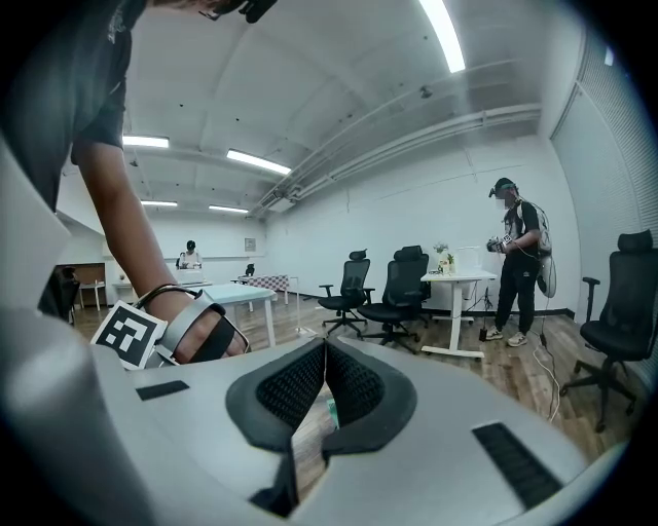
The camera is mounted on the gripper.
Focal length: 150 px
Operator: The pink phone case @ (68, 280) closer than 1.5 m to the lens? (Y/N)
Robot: not in this picture
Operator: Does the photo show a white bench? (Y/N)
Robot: Y
